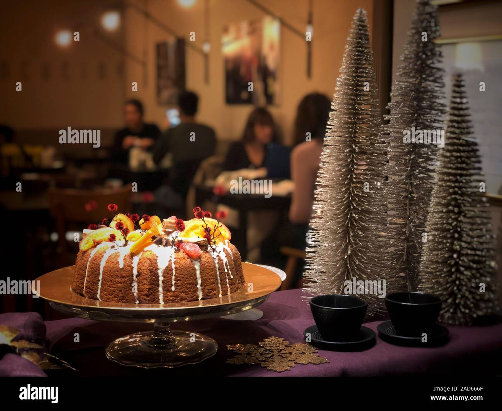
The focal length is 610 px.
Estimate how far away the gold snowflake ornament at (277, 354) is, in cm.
94.5
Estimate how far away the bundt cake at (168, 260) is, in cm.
97.8
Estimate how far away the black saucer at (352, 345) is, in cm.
97.2
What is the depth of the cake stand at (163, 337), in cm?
93.9
